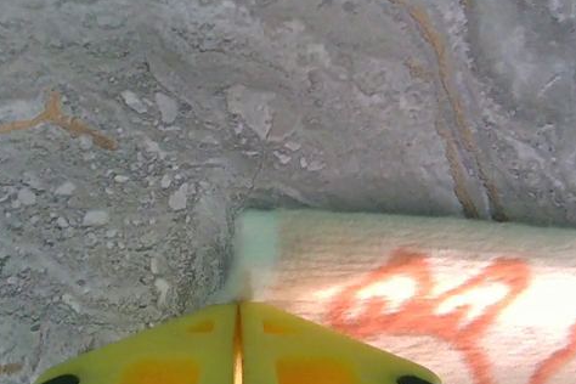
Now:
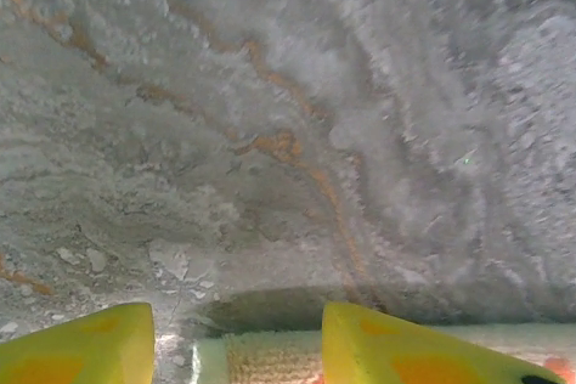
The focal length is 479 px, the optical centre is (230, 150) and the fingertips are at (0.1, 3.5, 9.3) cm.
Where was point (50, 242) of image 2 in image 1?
[113, 83]
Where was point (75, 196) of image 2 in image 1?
[144, 26]
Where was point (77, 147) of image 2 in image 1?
out of view
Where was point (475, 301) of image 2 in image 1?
out of view
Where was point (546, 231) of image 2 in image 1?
out of view
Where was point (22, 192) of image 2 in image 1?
[82, 18]
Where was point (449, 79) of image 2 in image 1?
out of view
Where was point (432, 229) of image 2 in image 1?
[548, 92]
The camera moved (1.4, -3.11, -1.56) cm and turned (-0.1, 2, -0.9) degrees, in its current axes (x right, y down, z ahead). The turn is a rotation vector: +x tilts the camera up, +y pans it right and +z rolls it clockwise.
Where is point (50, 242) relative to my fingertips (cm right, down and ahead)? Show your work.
Same point in image 1: (113, 83)
Lens distortion: small
With the camera's turn undone = (113, 83) rotated by (0.1, -2, 0.9) degrees = (96, 80)
Shift in y = 80 - 242 = -162 px
Pixels from centre = 80 - 150 = -70 px
Depth = (focal length * move down - pixels from centre * move ahead) / shift = (479 * (-3.11) - (-70) * (-1.56)) / (-162) = (-1489.69 - 109.2) / (-162) = -1598.89 / (-162) = 9.9 cm
Right of the camera = (x - centre x) * depth / focal length = (50 - 230) * 9.9 / 479 = -3.7 cm
Down from the camera = (y - centre y) * depth / focal length = (242 - 150) * 9.9 / 479 = 1.9 cm
Offset = (right, down, depth) - fingertips = (-3.7, 1.9, 9.9) - (0.1, 3.5, 9.3) = (-3.8, -1.6, 0.6) cm
Between the fingers? maybe
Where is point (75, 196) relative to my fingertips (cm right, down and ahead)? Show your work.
Same point in image 1: (144, 26)
Lens distortion: small
With the camera's turn undone = (144, 26) rotated by (0.1, -2, 0.9) degrees = (129, 23)
Shift in y = 23 - 196 = -173 px
Pixels from centre = 23 - 150 = -127 px
Depth = (focal length * move down - pixels from centre * move ahead) / shift = (479 * (-3.11) - (-127) * (-1.56)) / (-173) = (-1489.69 - 198.12) / (-173) = -1687.81 / (-173) = 9.8 cm
Right of the camera = (x - centre x) * depth / focal length = (75 - 230) * 9.8 / 479 = -3.2 cm
Down from the camera = (y - centre y) * depth / focal length = (196 - 150) * 9.8 / 479 = 0.9 cm
Offset = (right, down, depth) - fingertips = (-3.2, 0.9, 9.8) - (0.1, 3.5, 9.3) = (-3.3, -2.6, 0.5) cm
Between the fingers? no
